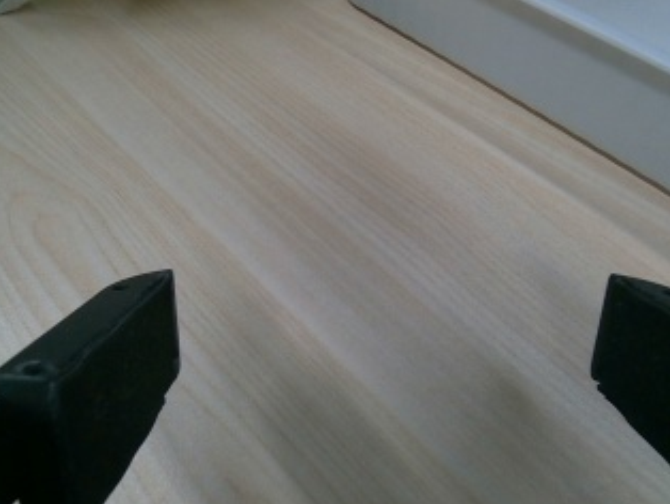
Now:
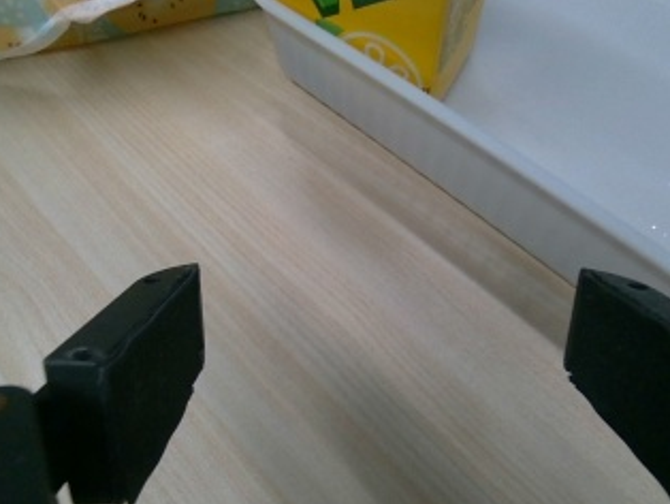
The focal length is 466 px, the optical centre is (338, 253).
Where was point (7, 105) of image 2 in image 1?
[65, 33]
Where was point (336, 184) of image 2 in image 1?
[407, 100]
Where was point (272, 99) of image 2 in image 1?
[335, 24]
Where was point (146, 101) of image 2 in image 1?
[206, 27]
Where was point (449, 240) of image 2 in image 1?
[529, 150]
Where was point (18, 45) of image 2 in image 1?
out of view
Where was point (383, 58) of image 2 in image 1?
out of view
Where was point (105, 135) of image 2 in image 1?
[166, 59]
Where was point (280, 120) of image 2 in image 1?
[346, 43]
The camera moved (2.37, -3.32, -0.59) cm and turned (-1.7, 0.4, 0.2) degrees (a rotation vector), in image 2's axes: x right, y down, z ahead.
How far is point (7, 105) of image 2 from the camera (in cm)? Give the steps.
Match in image 1: (65, 33)
Lens distortion: small
With the camera's turn undone = (65, 33) rotated by (1.7, -0.4, -0.2) degrees = (56, 16)
Shift in y = 16 - 105 = -89 px
Pixels from centre = 16 - 253 = -237 px
Depth = (focal length * move down - pixels from centre * move ahead) / shift = (466 * (-3.32) - (-237) * (-0.59)) / (-89) = (-1547.12 - 139.83) / (-89) = -1686.95 / (-89) = 19.0 cm
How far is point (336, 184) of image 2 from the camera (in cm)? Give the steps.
Match in image 1: (407, 100)
Lens distortion: small
With the camera's turn undone = (407, 100) rotated by (1.7, -0.4, -0.2) degrees = (404, 84)
Shift in y = 84 - 184 = -100 px
Pixels from centre = 84 - 253 = -169 px
Depth = (focal length * move down - pixels from centre * move ahead) / shift = (466 * (-3.32) - (-169) * (-0.59)) / (-100) = (-1547.12 - 99.71) / (-100) = -1646.83 / (-100) = 16.5 cm
